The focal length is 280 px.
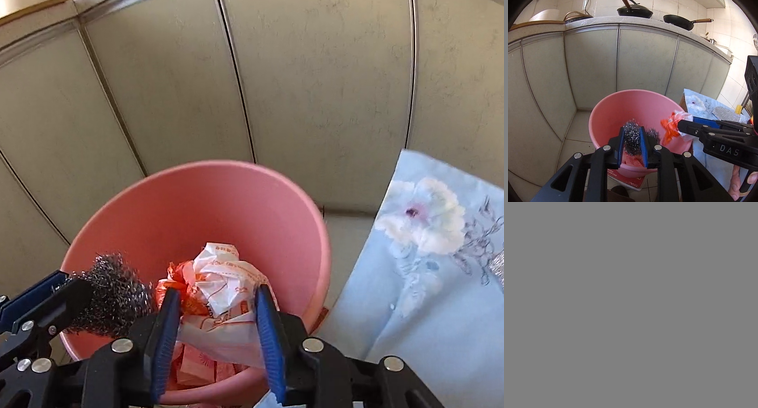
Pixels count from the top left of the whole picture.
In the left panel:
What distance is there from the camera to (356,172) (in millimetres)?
686

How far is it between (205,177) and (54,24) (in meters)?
0.598

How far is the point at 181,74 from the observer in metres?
0.599

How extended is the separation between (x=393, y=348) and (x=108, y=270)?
18.3 centimetres

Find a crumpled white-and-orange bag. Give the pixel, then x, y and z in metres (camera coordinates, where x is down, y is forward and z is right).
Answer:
[225,281], at (0.034, 0.117, -0.011)

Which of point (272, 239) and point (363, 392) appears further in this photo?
point (272, 239)

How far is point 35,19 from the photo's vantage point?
36.1 cm

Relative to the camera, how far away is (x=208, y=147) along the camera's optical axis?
0.744 metres

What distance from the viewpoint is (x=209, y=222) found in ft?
1.009

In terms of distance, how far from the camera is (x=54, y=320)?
10.0 centimetres

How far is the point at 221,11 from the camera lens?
0.472m

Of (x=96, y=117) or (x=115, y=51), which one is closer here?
(x=115, y=51)

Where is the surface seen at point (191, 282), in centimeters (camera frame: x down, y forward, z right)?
(3.6, 12.1, -2.8)

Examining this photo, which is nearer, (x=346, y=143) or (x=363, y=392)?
(x=363, y=392)

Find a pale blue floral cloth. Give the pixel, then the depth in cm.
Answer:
(416, 308), 13.9 cm

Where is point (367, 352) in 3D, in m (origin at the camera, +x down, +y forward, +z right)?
(0.081, 0.129, 0.067)

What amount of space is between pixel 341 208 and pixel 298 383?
0.763 m

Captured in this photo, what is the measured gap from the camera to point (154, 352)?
0.238 feet

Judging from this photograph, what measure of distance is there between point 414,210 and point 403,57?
445 millimetres
